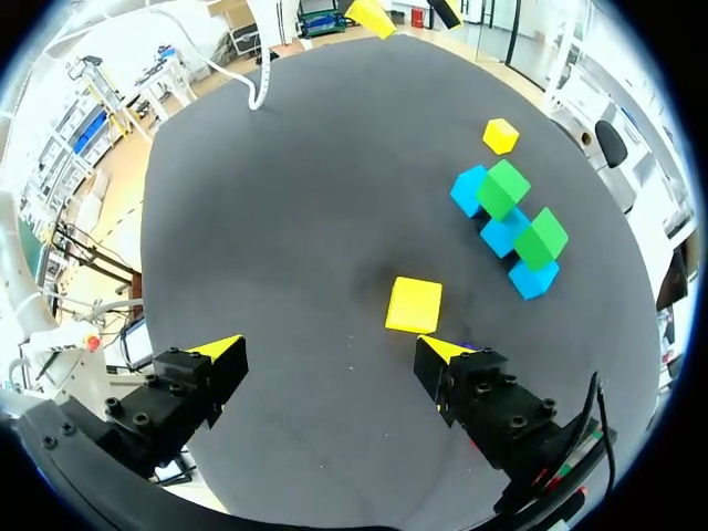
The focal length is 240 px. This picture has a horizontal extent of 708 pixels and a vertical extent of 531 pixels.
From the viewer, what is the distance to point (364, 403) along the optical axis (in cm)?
14.0

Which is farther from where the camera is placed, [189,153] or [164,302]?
[189,153]

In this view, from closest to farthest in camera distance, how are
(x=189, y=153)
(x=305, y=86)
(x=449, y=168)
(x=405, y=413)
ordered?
(x=405, y=413), (x=449, y=168), (x=189, y=153), (x=305, y=86)

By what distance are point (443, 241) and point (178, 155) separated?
37.4 cm

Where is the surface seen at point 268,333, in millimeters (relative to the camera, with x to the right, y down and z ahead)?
(-54, 58, 166)

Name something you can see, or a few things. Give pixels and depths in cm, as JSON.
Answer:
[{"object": "yellow cube", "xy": [413, 304], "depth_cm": 13.3}]

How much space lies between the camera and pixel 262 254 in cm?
19.1

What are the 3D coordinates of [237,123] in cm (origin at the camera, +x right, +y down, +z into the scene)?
(-14.7, -19.4, 27.6)

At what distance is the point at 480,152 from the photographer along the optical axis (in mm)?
209

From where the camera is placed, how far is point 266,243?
19.5 cm

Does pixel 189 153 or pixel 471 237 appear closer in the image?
pixel 471 237

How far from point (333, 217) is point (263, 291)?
84 mm

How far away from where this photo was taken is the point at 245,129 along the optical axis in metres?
0.265

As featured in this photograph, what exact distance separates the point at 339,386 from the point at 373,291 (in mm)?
74

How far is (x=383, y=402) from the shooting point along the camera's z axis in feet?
0.455

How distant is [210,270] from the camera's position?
0.632ft

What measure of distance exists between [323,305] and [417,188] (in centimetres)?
13.1

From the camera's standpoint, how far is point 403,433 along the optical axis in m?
0.127
